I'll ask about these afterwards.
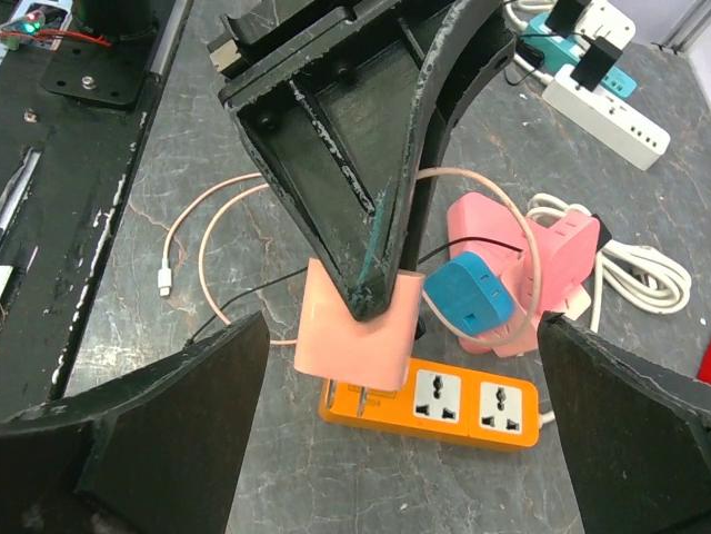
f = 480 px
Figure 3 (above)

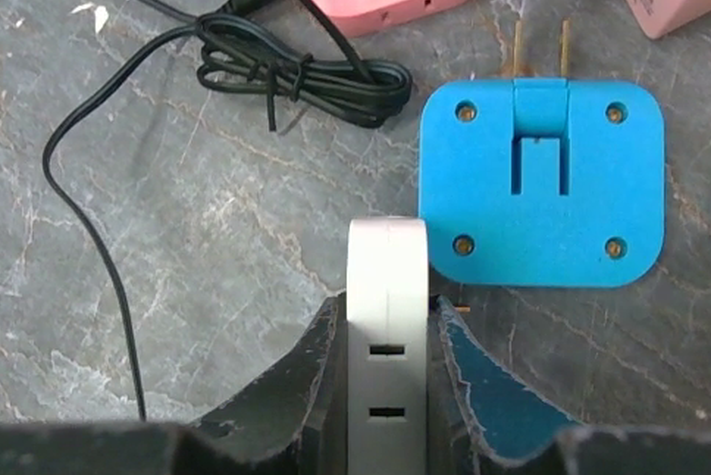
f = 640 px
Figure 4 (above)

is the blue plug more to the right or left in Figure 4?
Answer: right
